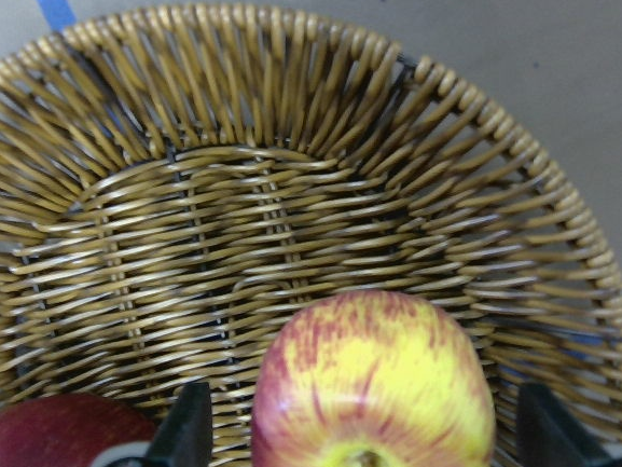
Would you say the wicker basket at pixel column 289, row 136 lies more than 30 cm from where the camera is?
no
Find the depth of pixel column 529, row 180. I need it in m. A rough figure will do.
~0.15 m
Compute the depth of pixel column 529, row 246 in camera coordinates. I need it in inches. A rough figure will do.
~6 in
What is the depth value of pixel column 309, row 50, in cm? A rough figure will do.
~15 cm
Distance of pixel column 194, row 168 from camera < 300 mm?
yes
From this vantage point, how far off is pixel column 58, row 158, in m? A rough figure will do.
~0.17 m
